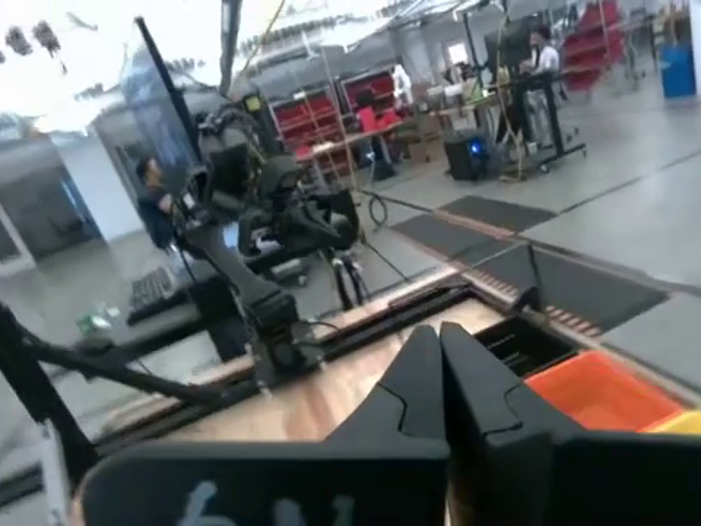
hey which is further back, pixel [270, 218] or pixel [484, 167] pixel [484, 167]
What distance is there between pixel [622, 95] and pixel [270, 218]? about 6.26m
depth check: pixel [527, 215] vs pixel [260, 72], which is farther pixel [260, 72]
